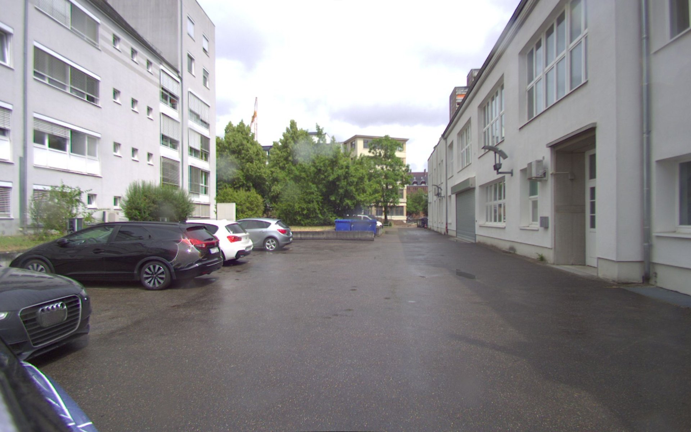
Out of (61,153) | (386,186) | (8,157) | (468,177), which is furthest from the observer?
(386,186)

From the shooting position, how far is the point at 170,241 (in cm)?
779

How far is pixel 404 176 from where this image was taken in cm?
6006

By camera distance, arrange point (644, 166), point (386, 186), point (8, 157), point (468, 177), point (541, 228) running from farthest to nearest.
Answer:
point (386, 186) > point (468, 177) > point (8, 157) > point (541, 228) > point (644, 166)

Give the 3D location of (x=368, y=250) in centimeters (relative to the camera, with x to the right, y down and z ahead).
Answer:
(137, 166, 1740)

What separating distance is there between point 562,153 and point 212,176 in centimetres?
3133

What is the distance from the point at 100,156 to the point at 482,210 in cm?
2120

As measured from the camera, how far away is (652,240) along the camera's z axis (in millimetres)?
7255

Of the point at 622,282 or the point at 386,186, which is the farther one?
the point at 386,186

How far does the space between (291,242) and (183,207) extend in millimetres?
6309

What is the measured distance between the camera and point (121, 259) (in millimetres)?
7602

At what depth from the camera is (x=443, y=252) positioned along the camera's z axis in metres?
15.8

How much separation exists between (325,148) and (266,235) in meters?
15.7

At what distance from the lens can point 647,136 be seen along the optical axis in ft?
24.5

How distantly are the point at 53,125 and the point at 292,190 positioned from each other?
653 inches

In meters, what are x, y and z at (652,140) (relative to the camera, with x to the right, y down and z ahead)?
(6.32, -1.47, 7.27)

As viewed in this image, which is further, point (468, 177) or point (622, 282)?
point (468, 177)

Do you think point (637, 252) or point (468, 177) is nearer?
point (637, 252)

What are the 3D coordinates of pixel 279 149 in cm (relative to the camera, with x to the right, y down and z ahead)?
(-808, -852, 4791)

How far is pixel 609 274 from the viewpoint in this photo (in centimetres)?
804

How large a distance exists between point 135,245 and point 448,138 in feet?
89.8

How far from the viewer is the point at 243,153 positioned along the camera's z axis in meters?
44.2

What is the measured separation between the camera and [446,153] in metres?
31.4
